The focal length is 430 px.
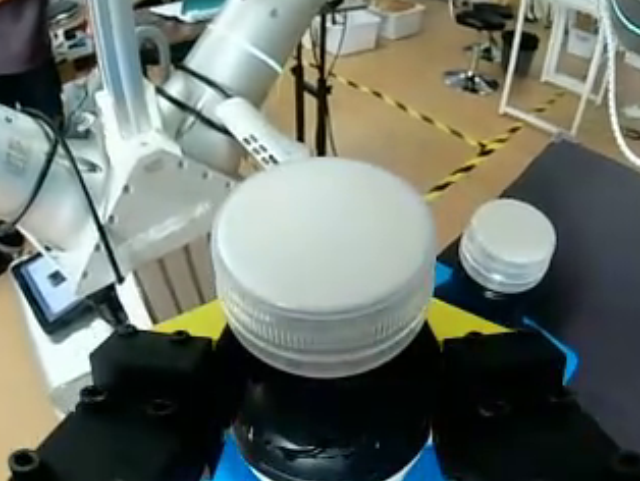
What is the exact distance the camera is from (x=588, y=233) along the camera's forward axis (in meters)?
0.444

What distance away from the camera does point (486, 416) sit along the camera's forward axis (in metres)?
0.070

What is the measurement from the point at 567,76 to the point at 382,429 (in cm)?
310.0

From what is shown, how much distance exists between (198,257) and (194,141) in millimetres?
174

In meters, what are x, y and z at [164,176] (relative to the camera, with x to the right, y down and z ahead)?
(-0.173, -0.065, 0.453)

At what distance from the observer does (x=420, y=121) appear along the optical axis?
209.8 cm

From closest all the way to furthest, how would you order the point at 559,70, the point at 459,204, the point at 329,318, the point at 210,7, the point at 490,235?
the point at 329,318, the point at 490,235, the point at 210,7, the point at 459,204, the point at 559,70

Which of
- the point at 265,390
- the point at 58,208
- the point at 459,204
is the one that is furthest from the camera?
the point at 459,204

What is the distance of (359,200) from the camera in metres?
0.084

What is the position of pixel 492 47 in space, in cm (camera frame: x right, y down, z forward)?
(121.0, -130.8, 261.9)

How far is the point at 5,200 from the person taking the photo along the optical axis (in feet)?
1.222

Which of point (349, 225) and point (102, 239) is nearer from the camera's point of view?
point (349, 225)

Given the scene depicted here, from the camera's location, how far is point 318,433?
89mm

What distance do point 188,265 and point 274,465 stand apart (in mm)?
523

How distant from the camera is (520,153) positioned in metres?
1.896

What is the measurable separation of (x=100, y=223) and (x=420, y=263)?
442 millimetres

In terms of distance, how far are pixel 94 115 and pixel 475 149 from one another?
71.78 inches

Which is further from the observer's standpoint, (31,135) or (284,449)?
(31,135)

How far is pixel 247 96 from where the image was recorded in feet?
1.705

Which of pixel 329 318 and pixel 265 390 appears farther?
pixel 265 390

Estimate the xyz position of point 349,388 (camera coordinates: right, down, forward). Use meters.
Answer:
(0.006, 0.031, 0.087)

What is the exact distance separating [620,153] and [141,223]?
237.6cm

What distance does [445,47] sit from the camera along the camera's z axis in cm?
283.0
